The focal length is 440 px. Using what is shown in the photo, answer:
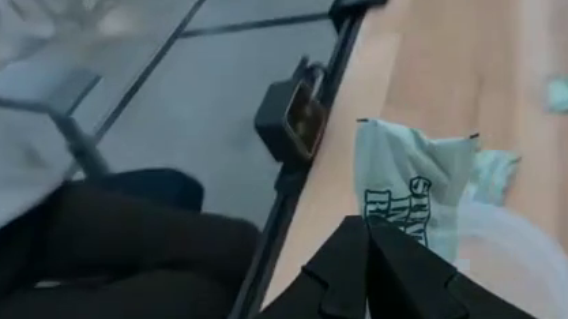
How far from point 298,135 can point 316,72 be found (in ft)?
0.272

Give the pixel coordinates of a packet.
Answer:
[406, 183]

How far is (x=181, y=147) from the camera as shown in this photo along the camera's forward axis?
1856 millimetres

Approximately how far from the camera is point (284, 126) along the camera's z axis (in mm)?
294

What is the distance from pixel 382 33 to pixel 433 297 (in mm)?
367

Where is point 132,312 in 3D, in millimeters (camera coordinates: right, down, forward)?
(-185, 189, 557)

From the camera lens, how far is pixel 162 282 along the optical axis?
23.67 inches

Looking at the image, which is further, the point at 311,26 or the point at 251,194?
the point at 311,26

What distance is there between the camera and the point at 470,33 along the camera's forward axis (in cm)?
35.0

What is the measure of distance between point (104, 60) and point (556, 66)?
2.778 m

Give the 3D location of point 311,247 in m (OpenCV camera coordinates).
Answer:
(0.018, 0.056, 0.282)

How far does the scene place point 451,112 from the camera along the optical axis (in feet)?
1.002

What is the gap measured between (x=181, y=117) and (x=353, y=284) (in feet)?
6.535

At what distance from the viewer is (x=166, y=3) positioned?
291.5 cm

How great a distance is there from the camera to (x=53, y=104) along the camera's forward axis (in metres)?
0.633

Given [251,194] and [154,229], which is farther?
[251,194]

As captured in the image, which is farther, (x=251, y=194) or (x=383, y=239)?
(x=251, y=194)

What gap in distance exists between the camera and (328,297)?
0.064m
